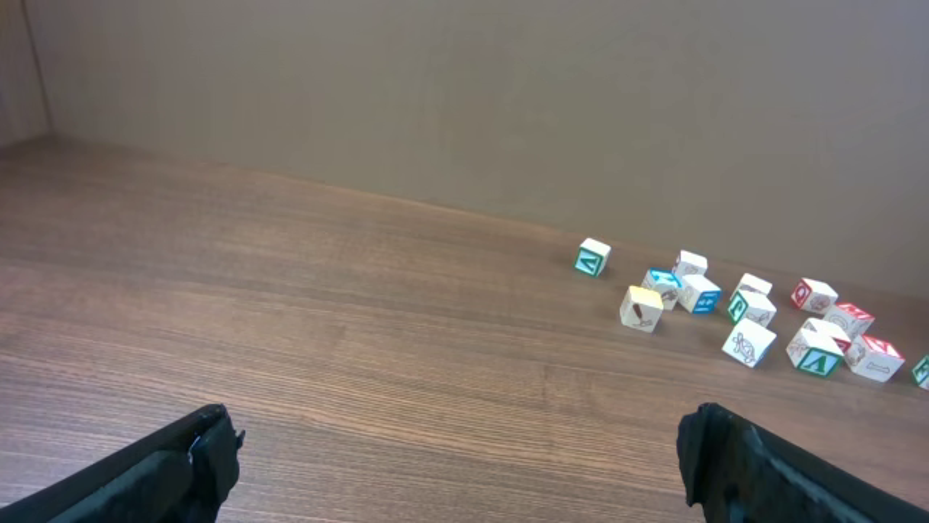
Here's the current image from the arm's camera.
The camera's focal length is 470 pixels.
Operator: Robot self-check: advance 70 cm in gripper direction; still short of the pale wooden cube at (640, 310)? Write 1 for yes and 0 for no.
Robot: 0
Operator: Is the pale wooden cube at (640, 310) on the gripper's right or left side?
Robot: right
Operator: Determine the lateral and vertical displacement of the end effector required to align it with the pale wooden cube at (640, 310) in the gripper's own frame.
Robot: right by 16.7 cm / down by 16.7 cm
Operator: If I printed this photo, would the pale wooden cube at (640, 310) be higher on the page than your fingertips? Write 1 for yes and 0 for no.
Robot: 1
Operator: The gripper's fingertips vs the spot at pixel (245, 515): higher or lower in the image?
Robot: higher
